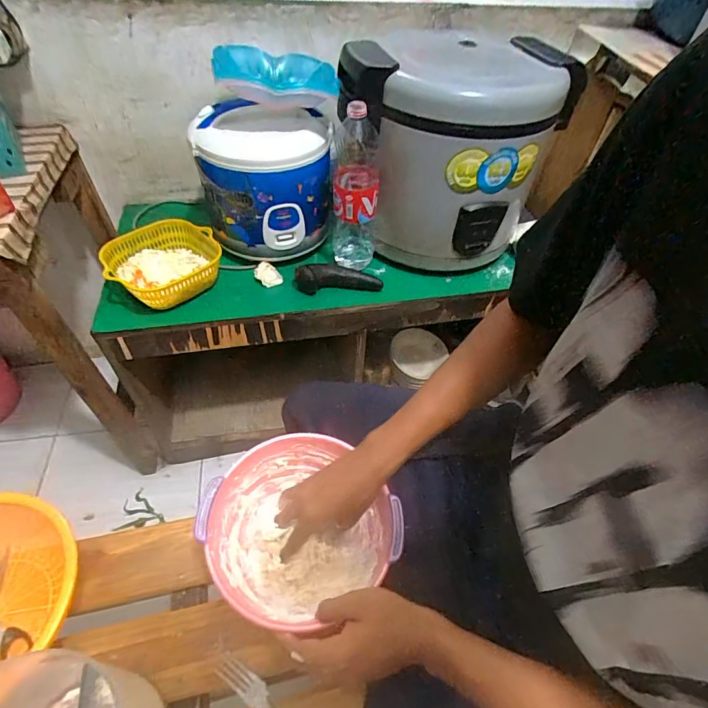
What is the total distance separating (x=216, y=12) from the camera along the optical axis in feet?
2.514

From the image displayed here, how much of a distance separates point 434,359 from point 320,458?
63.5cm

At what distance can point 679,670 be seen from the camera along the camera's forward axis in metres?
0.259

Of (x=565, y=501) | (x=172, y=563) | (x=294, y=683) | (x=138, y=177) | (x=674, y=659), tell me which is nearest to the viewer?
(x=674, y=659)

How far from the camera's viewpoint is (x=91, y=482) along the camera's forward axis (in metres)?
1.068

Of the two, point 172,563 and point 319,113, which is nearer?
point 172,563

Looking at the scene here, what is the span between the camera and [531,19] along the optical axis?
2.879 ft

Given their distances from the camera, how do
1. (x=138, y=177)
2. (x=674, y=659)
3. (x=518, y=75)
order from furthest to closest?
(x=138, y=177), (x=518, y=75), (x=674, y=659)

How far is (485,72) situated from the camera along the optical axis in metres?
0.709

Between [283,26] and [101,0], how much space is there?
31.3 cm

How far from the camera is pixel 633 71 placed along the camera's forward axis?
0.819 m

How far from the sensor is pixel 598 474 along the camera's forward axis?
1.048ft

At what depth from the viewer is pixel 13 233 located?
614 millimetres

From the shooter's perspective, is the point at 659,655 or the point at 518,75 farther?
the point at 518,75

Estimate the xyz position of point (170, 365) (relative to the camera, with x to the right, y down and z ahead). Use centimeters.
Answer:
(-44.1, 2.9, 101.0)

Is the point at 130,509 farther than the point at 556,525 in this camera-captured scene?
Yes

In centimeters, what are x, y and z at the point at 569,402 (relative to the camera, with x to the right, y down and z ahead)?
(17.5, 3.9, 34.2)

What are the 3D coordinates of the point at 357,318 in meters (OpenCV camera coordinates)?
(0.007, -0.072, 0.848)

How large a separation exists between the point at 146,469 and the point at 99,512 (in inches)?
5.44

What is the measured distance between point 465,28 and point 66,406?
133.7 cm

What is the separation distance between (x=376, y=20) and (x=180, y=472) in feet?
3.725

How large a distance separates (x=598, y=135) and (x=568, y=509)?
879 mm

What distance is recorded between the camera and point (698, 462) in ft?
0.779
